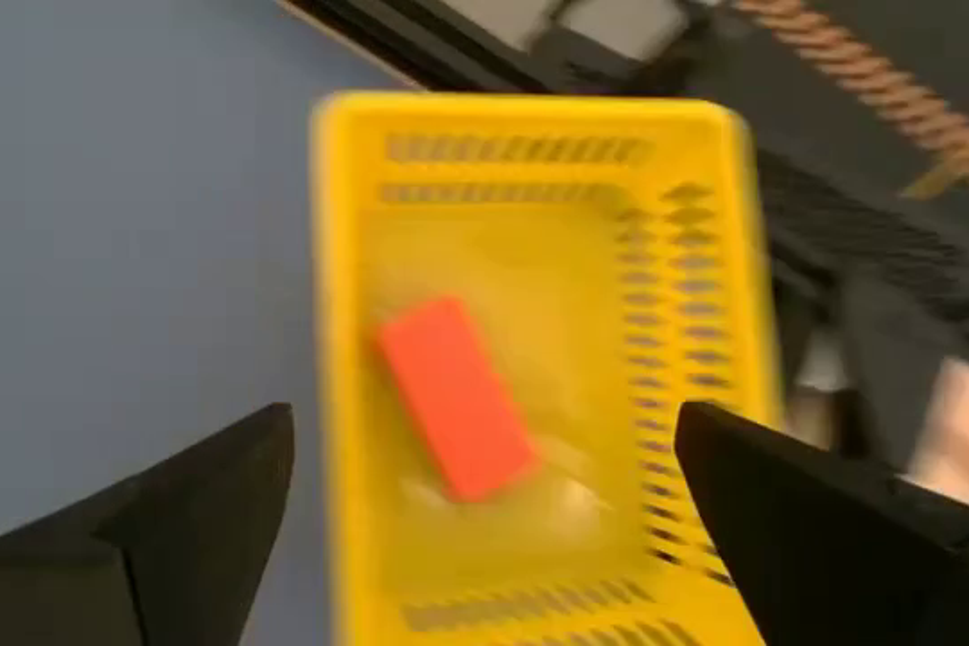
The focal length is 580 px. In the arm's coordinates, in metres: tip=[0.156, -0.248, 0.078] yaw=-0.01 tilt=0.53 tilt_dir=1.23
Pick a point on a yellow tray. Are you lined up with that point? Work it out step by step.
Yellow tray: pixel (698, 359)
Going straight down, the gripper lands at: (429, 418)
Offset right in the image: about 0.083 m
Offset up in the image: about 0.018 m
Image right, in the arm's axes = (cos(yaw), sin(yaw)) = (cos(-0.01), sin(-0.01)) = (1.000, -0.010)
Image up, in the arm's axes = (-sin(yaw), cos(yaw)) = (0.010, 1.000)
Move = offset right * image right + offset up * image up = 0.083 * (1.000, -0.010) + 0.018 * (0.010, 1.000) = (0.083, 0.017) m
Target = tip + move = (0.156, -0.248) + (0.083, 0.017) = (0.239, -0.231) m
Length of the move = sqrt(0.083^2 + 0.017^2) = 0.085 m
Lined up (within 0.02 m)? 0.085 >= 0.02, so no
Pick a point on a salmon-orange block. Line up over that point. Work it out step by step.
Salmon-orange block: pixel (454, 401)
Going straight down, the gripper lands at: (429, 418)
Offset right in the image: about 0.008 m
Offset up in the image: about 0.005 m
Image right, in the arm's axes = (cos(yaw), sin(yaw)) = (cos(-0.01), sin(-0.01)) = (1.000, -0.010)
Image up, in the arm's axes = (-sin(yaw), cos(yaw)) = (0.010, 1.000)
Move = offset right * image right + offset up * image up = 0.008 * (1.000, -0.010) + 0.005 * (0.010, 1.000) = (0.008, 0.005) m
Target = tip + move = (0.156, -0.248) + (0.008, 0.005) = (0.164, -0.243) m
Length of the move = sqrt(0.008^2 + 0.005^2) = 0.009 m
Lined up to begin with (within 0.02 m)? 0.009 < 0.02, so yes
